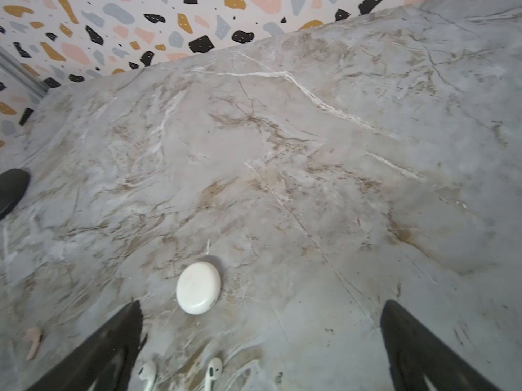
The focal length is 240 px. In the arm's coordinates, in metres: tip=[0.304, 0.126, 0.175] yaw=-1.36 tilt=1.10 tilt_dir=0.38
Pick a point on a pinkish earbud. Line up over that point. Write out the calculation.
Pinkish earbud: at (33, 340)
Where the gripper would land: (314, 336)
Error right in the image ≈ -0.355 m
Error up in the image ≈ 0.003 m
Image right, in the arm's axes = (cos(yaw), sin(yaw)) = (cos(-1.36), sin(-1.36)) = (0.209, -0.978)
Image up, in the arm's axes = (-sin(yaw), cos(yaw)) = (0.978, 0.209)
Move = error right * image right + error up * image up = -0.355 * (0.209, -0.978) + 0.003 * (0.978, 0.209) = (-0.071, 0.348) m
Goal = tip + move = (0.304, 0.126) + (-0.071, 0.348) = (0.233, 0.474) m
Length of the move = sqrt((-0.071)^2 + 0.348^2) = 0.355 m
Lined up before moving (within 0.02 m)? 0.355 >= 0.02, so no
